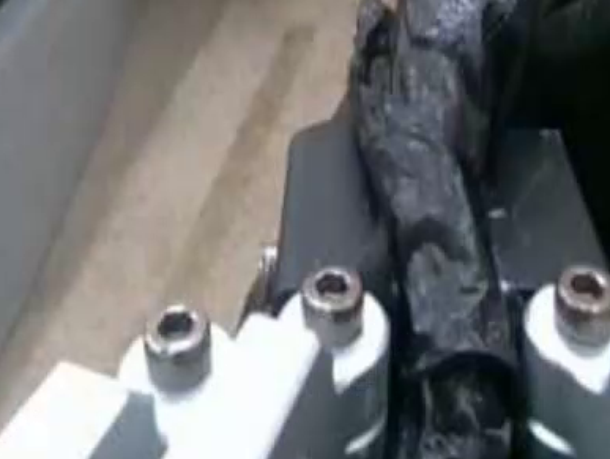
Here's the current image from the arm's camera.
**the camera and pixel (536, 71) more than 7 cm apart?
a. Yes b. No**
a.

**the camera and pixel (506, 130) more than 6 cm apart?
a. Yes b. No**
a.

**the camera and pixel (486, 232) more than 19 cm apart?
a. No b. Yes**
a.

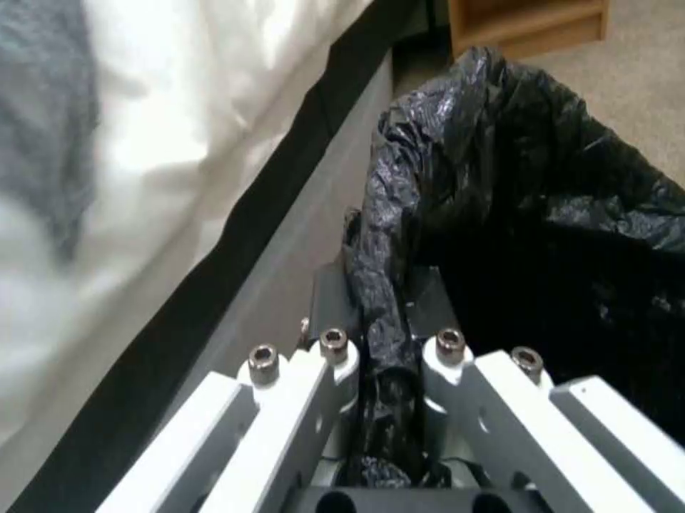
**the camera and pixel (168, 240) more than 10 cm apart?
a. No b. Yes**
b.

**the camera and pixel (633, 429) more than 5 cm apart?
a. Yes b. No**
a.

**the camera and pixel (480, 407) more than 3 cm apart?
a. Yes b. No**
a.

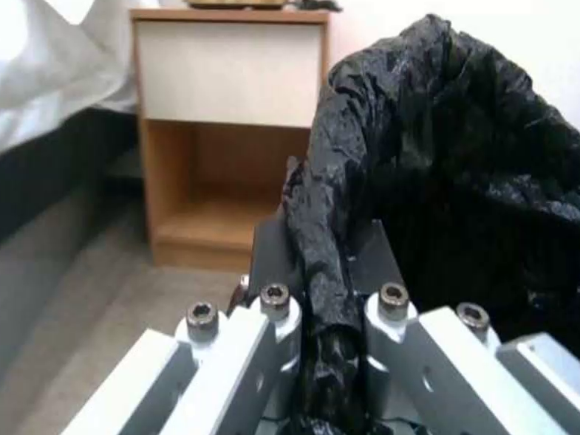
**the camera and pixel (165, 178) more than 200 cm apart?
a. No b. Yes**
a.

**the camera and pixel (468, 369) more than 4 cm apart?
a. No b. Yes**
b.

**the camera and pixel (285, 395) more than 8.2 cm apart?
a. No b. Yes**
b.

